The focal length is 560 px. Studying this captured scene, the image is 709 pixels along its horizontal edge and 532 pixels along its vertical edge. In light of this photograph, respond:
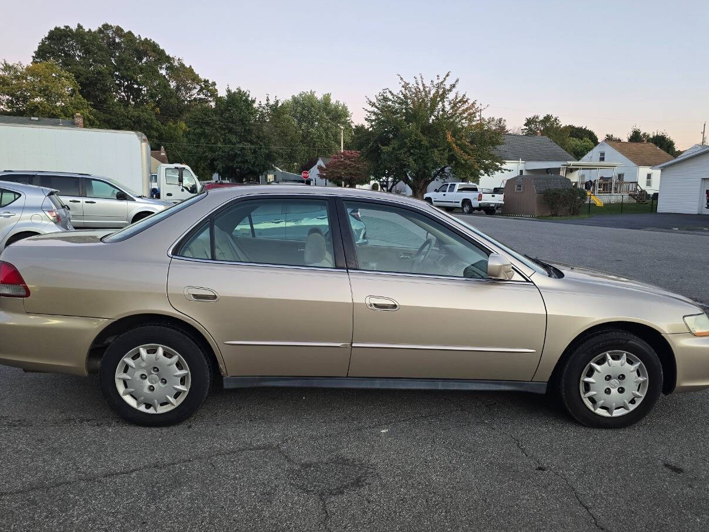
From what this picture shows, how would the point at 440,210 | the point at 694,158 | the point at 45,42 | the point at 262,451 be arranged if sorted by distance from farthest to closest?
1. the point at 45,42
2. the point at 694,158
3. the point at 440,210
4. the point at 262,451

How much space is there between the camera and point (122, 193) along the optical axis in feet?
46.5

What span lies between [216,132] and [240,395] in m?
49.0

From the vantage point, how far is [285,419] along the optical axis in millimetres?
3751

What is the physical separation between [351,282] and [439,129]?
115 ft

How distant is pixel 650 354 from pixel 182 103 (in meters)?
82.7

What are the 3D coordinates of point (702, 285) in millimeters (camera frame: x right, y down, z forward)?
(5631, 309, 9011)

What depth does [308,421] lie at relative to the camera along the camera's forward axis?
3741mm

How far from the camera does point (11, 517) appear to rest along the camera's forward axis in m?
2.59

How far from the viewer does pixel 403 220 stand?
3850mm

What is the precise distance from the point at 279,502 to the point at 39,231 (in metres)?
8.54

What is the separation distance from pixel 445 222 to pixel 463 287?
0.48 m

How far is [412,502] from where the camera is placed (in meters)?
2.80

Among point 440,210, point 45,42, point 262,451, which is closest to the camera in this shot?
point 262,451

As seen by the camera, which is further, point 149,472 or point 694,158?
point 694,158

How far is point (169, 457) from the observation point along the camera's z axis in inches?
126

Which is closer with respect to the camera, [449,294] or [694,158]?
[449,294]

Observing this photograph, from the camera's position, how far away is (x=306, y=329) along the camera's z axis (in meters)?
3.49

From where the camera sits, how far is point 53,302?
3485mm

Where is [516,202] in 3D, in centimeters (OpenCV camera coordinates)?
(1047, -411, 3592)

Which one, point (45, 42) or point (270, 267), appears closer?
point (270, 267)

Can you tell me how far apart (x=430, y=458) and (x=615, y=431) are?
4.41ft

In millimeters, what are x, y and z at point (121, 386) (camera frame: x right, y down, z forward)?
(-1457, 753, 3499)
